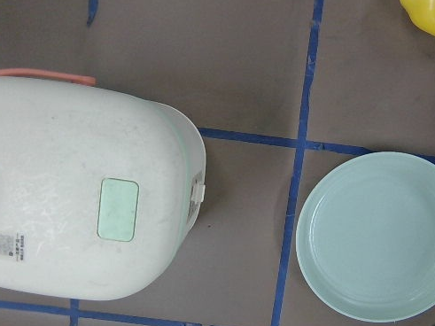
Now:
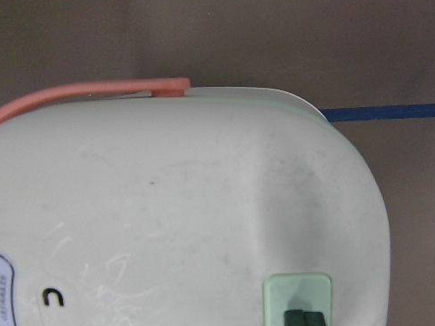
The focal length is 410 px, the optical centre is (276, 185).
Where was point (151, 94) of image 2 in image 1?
[71, 81]
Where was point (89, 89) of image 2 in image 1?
[37, 72]
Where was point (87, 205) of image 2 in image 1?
[17, 123]
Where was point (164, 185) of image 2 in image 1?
[59, 120]
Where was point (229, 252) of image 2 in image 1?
[86, 161]
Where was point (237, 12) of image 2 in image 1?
[156, 55]
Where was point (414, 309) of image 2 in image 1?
[253, 286]
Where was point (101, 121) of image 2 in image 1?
[35, 85]
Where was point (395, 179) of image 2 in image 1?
[248, 184]
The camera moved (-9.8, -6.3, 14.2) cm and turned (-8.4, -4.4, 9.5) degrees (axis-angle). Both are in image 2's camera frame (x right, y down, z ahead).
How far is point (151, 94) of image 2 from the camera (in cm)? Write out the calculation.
In image 1: (71, 81)
Lens distortion: small
Without the rotation = (71, 81) rotated by (8.4, 4.4, -9.5) degrees = (82, 53)
Disparity in x = 82 - 151 = -69 px
Pixels from centre = 82 - 276 = -194 px
Depth = (focal length × move right - pixels from centre × move ahead) / disparity = (410 × (-9.8) - (-194) × 14.2) / (-69) = (-4018 - (-2754.8)) / (-69) = -1263.2 / (-69) = 18.3 cm
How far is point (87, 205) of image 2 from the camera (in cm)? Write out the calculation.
In image 1: (17, 123)
Lens distortion: small
Without the rotation = (17, 123) rotated by (8.4, 4.4, -9.5) degrees = (42, 105)
Disparity in y = 105 - 205 = -100 px
Pixels from centre = 105 - 185 = -80 px
Depth = (focal length × move down - pixels from centre × move ahead) / disparity = (410 × (-6.3) - (-80) × 14.2) / (-100) = (-2583 - (-1136)) / (-100) = -1447 / (-100) = 14.5 cm
